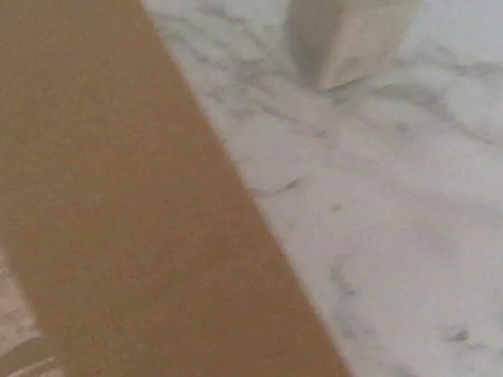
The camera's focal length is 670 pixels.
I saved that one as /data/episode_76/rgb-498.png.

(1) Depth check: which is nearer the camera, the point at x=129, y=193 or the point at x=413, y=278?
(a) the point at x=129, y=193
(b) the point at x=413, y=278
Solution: a
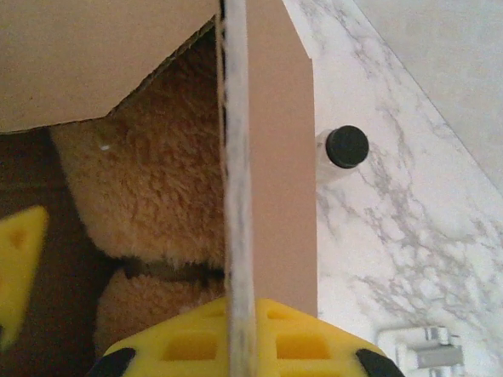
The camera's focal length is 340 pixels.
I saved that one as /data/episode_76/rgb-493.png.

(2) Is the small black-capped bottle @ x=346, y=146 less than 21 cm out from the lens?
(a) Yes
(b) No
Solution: b
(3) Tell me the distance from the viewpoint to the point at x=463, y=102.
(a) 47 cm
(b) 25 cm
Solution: a
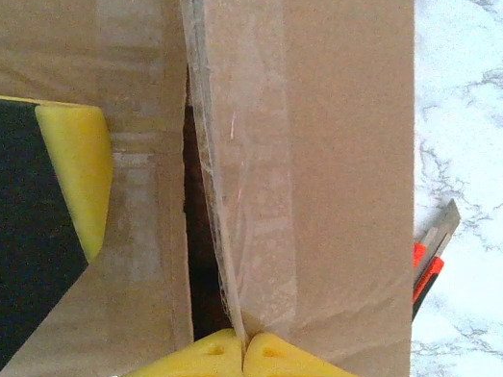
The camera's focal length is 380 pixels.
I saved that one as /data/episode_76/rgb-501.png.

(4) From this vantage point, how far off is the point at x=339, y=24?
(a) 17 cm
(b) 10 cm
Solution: b
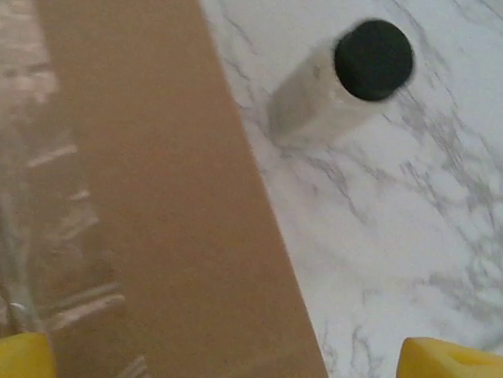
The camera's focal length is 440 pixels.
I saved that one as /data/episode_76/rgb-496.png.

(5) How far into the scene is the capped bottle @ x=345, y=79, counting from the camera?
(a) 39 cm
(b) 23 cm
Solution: b
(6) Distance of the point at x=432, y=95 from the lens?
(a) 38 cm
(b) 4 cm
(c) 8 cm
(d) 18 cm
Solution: a
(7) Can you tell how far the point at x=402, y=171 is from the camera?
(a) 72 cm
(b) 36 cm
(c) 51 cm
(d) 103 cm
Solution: b
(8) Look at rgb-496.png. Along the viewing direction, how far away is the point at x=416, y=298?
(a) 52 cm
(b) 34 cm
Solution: b
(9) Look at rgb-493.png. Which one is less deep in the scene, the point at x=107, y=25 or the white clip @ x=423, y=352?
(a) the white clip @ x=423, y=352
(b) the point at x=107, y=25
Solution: b
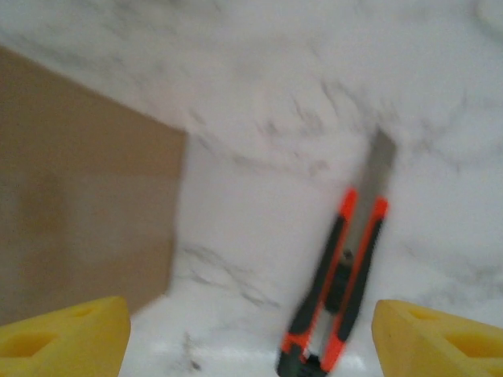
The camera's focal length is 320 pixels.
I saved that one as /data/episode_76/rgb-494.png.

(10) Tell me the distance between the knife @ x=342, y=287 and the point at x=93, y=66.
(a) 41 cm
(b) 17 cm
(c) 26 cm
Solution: c
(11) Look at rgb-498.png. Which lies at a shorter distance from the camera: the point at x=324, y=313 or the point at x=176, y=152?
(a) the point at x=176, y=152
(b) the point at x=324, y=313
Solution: a
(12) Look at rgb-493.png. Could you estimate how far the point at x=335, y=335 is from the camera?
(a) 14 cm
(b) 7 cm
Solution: b
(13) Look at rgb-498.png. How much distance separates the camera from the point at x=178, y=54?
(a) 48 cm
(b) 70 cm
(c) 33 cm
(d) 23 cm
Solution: c
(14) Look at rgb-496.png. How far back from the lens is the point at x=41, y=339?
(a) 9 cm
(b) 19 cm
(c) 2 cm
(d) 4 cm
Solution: a
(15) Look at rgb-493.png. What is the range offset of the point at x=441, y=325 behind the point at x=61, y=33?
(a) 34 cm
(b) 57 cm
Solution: a
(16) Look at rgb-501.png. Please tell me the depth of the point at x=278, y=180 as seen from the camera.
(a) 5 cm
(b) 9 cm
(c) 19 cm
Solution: b
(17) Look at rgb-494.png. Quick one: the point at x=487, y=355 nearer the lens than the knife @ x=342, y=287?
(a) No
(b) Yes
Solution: b
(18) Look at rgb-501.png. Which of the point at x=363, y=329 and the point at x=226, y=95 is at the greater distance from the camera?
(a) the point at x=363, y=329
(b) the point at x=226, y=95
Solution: a
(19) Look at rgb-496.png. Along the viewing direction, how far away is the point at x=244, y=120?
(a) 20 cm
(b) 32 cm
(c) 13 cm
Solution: b
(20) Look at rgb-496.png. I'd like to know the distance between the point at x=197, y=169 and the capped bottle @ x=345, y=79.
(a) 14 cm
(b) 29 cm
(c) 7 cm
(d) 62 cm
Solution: a
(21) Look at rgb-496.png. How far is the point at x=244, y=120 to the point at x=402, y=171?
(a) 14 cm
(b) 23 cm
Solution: a
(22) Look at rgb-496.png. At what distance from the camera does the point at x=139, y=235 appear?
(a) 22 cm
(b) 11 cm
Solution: b
